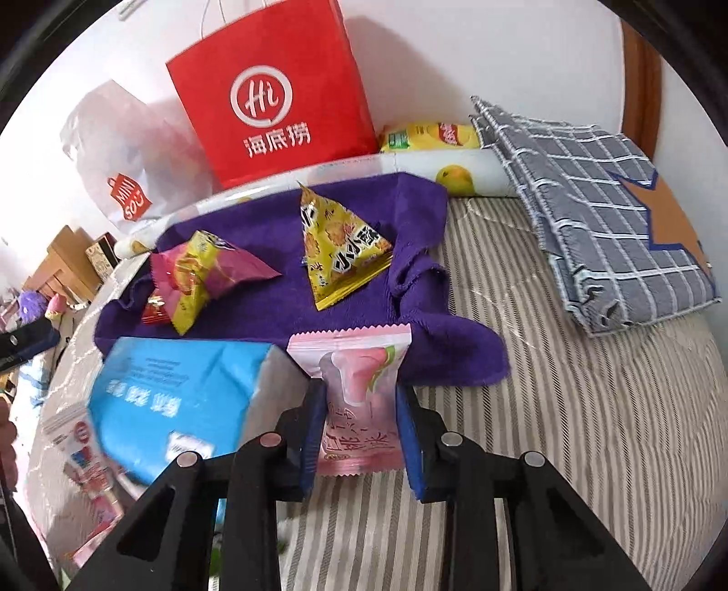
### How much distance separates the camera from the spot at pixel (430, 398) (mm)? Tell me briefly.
About 152 mm from the camera.

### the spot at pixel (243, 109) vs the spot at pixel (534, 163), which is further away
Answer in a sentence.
The spot at pixel (243, 109) lies farther out.

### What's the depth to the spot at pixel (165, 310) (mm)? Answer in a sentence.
I'd say 221 mm.

